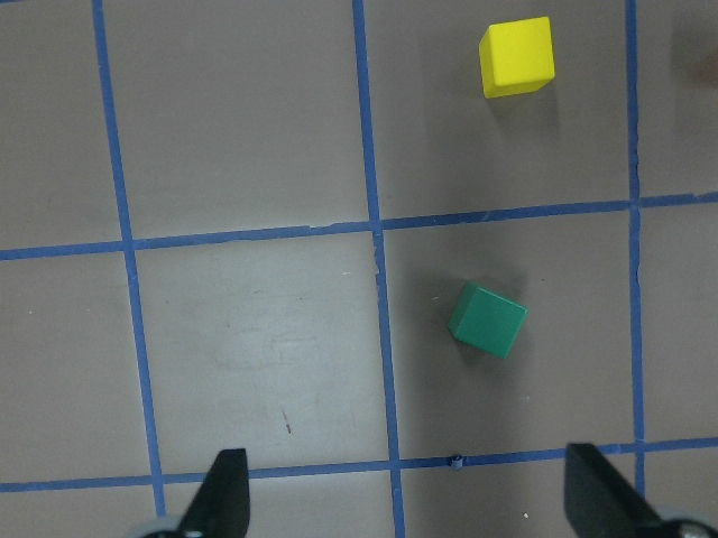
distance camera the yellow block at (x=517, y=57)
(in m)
0.425 meters.

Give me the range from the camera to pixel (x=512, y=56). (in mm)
425 millimeters.

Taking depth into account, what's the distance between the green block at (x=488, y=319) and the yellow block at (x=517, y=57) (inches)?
8.6 inches.

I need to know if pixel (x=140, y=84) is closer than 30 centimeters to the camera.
Nope.

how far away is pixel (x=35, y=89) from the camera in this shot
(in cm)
48.6 centimeters.

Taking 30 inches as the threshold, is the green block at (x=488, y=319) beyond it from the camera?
Nope.

